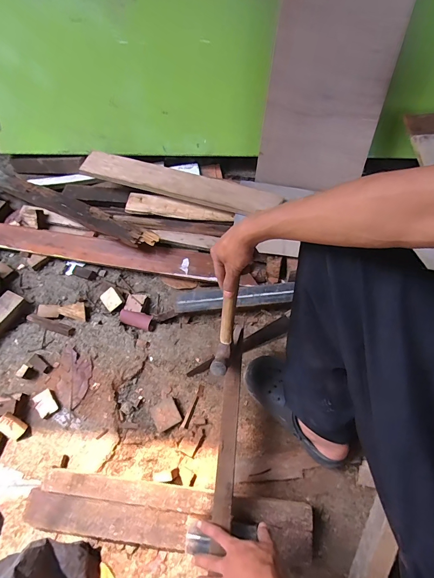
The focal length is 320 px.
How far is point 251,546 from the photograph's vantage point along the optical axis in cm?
47.0

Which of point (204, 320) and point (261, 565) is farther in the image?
point (204, 320)

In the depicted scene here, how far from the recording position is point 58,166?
3.721ft

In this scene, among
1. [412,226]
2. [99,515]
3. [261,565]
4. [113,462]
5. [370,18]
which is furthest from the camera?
[370,18]

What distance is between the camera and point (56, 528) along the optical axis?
0.64 metres

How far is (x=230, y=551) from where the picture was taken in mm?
486

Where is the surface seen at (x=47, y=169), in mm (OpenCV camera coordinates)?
(-602, -425, 1146)

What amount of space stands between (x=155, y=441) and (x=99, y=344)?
290 millimetres

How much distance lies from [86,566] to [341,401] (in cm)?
56.4

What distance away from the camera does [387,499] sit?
39.3 centimetres

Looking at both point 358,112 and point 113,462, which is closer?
point 113,462

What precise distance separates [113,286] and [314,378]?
0.62 metres

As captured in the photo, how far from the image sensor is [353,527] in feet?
2.12

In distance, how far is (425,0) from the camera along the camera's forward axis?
875mm

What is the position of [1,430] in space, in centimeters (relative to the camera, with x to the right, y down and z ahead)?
(-48.8, 32.1, 72.9)

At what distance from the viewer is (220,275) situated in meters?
0.56

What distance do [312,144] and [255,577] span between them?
41.37 inches

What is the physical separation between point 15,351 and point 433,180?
0.96m

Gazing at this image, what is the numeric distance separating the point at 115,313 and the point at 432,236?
785 millimetres

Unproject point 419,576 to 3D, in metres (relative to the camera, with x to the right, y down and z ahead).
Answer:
(0.205, 0.291, 0.326)

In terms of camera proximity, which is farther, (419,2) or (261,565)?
(419,2)

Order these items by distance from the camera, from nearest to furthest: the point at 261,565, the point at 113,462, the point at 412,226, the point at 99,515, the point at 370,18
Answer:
the point at 412,226 → the point at 261,565 → the point at 99,515 → the point at 113,462 → the point at 370,18

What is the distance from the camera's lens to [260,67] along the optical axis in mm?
961
